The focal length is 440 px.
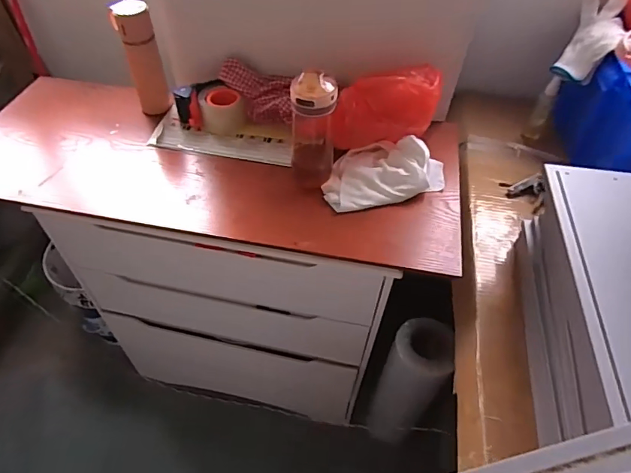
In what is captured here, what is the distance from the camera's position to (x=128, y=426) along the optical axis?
134.0cm

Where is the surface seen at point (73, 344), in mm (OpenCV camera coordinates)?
(-780, 351, 1355)

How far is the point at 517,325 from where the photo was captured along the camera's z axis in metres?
0.699

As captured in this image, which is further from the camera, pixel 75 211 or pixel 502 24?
pixel 502 24

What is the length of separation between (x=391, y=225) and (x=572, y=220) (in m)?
0.267

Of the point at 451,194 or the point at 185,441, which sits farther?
the point at 185,441

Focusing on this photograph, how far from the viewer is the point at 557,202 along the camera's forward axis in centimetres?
61.7

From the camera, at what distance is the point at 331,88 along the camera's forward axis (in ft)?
2.221

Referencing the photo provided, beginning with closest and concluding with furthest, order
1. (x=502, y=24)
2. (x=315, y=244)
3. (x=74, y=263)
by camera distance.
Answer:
1. (x=315, y=244)
2. (x=74, y=263)
3. (x=502, y=24)

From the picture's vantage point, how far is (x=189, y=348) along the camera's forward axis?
1.416 m

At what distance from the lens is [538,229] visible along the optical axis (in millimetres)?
722

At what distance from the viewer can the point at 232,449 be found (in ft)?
4.579

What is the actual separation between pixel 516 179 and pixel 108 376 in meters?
1.286

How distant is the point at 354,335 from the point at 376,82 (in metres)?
0.500

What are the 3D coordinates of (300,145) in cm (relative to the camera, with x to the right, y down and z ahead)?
(-2.6, -15.6, 74.5)

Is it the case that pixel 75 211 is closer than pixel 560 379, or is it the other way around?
pixel 560 379

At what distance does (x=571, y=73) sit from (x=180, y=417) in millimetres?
1394

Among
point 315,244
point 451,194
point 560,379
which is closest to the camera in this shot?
point 560,379

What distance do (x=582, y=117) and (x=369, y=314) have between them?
0.579 meters

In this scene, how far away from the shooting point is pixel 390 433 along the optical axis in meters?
1.277

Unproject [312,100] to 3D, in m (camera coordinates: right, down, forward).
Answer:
(-0.005, -0.207, 0.663)

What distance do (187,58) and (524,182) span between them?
29.73 inches

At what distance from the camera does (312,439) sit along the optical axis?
1394mm
